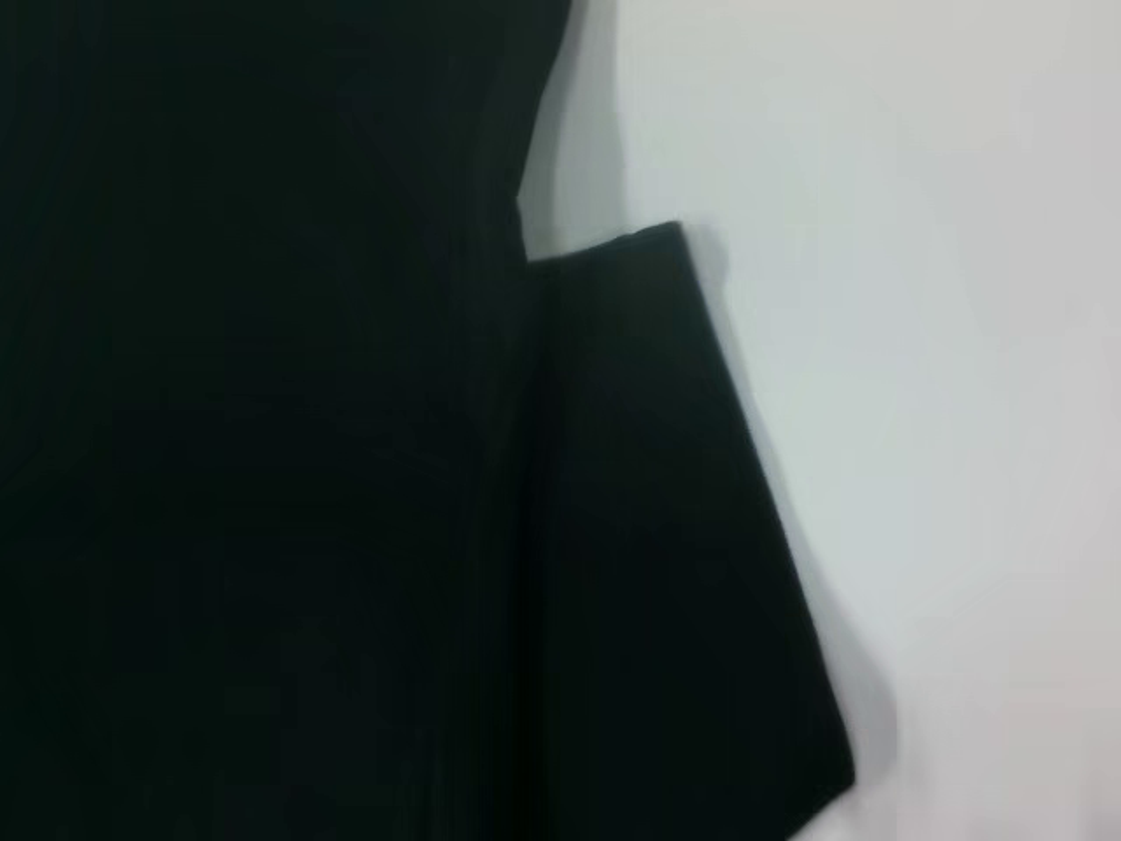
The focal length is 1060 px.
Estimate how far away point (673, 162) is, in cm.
27.5
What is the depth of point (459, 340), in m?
0.273
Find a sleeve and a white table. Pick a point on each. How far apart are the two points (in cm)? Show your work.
Sleeve: pixel (683, 559), depth ≈ 24.2 cm
White table: pixel (948, 351), depth ≈ 24.2 cm
Gap in the image plane ≈ 7.7 cm
Depth gap = 24.2 − 24.2 = 0.0 cm
Total distance = √(gap in the image plane² + depth gap²) = √(7.7² + 0.0²) = 7.7 cm
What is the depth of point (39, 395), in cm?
30.0
